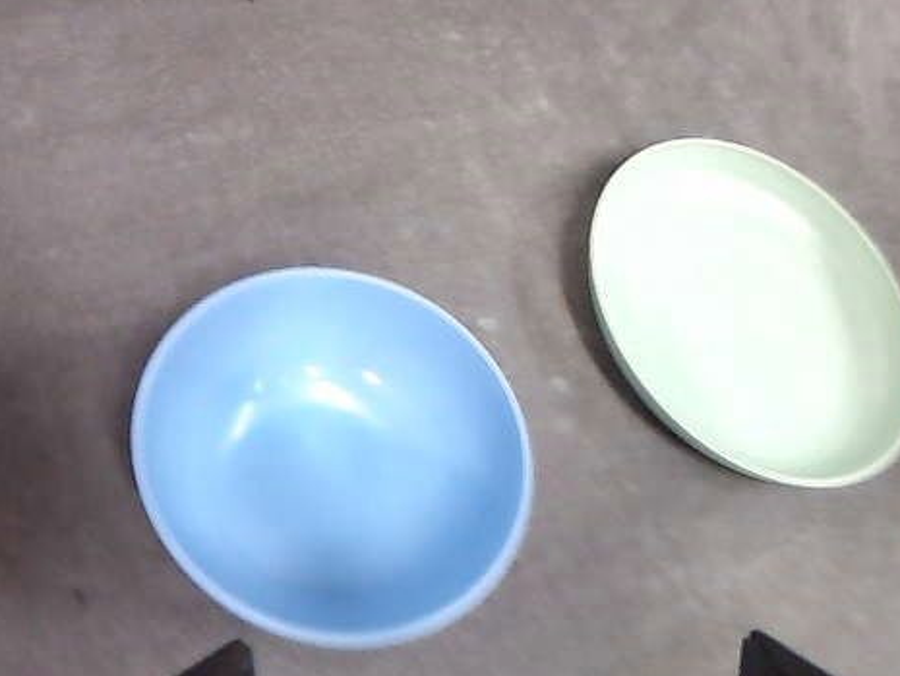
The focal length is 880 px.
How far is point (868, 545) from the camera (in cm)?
44.8
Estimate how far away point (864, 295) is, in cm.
49.7
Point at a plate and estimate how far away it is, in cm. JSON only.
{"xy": [759, 310], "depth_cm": 47.7}
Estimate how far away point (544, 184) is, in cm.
45.6
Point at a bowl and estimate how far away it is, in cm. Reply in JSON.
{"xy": [330, 458], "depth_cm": 34.4}
